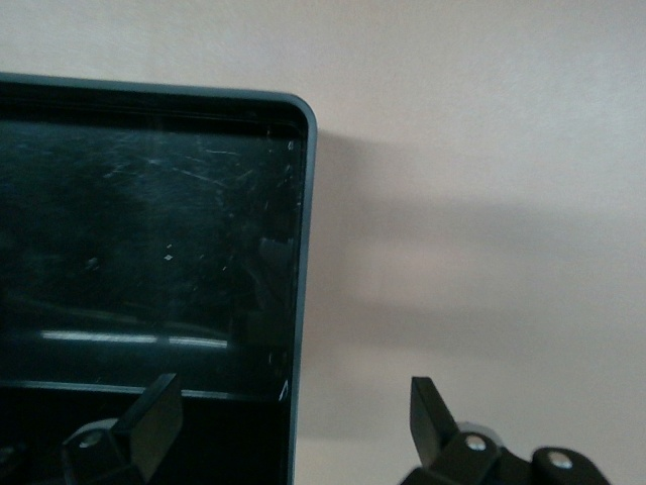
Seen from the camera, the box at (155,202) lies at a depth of 271 millimetres.
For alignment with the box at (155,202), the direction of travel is left.
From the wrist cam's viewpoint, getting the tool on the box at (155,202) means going up.
